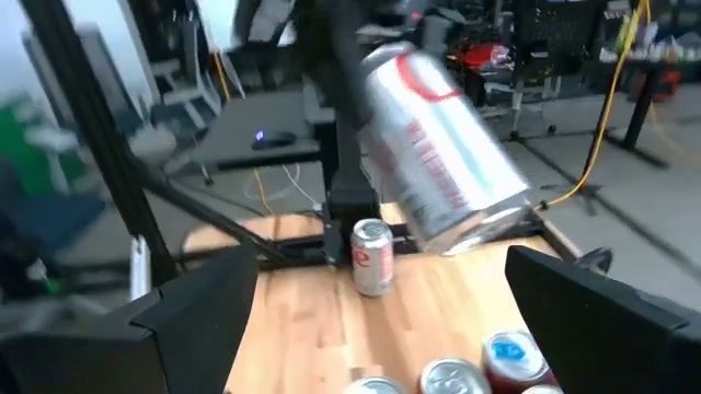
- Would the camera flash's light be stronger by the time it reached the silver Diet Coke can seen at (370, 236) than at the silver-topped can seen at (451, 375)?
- no
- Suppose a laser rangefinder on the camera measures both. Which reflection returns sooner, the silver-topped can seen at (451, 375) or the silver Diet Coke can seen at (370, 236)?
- the silver-topped can
